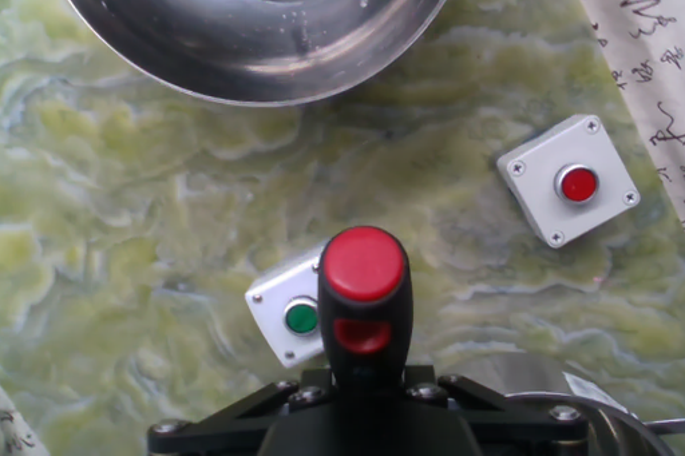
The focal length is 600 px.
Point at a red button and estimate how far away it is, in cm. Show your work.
Pixel: (578, 187)
Edge pixels: (561, 184), (597, 184)
Size in pixels = 597 - 561 = 36 px
Physical size ≈ 2.5 cm
Depth = focal length · physical size / size in pixels = 600 · 2.5 / 36 = 41.7 cm
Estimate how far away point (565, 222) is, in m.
0.45
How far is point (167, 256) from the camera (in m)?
0.54
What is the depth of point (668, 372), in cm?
54.8
